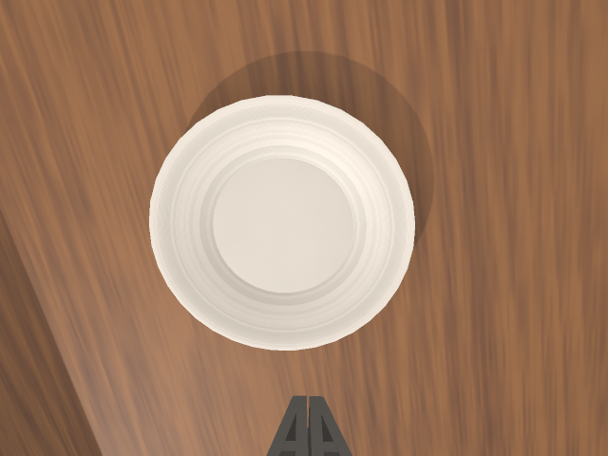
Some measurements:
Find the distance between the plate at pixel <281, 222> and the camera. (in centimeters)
I'd say 23.8 cm.
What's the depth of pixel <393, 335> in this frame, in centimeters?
Around 26.4 cm.
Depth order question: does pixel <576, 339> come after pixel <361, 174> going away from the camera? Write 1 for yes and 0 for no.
1
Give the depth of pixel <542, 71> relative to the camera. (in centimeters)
Roughly 21.4 cm.
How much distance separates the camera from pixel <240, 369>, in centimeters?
I'd say 27.4 cm.
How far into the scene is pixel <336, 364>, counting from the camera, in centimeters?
Around 27.2 cm.
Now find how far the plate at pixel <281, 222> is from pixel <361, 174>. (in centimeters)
Straight line: 5.9 cm.
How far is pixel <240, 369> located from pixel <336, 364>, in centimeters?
My estimate is 7.1 cm.
